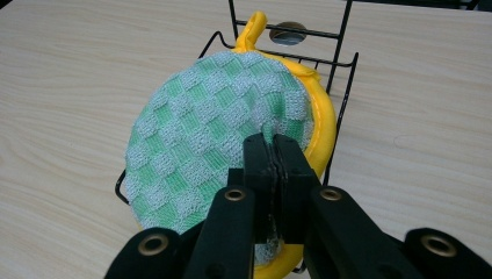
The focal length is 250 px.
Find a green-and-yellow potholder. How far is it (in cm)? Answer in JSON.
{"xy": [246, 93], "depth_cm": 11.4}
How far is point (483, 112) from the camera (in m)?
0.24
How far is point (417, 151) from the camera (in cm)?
22.9
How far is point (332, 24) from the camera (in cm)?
33.5
